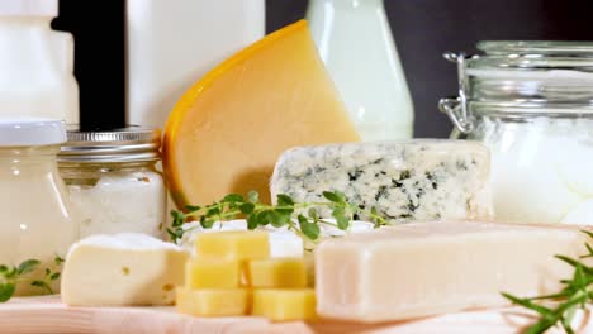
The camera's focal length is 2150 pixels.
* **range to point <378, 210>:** 128 cm
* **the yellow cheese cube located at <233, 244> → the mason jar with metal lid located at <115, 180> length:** 19 cm
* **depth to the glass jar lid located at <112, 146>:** 129 cm
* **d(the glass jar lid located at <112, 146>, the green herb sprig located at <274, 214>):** 14 cm
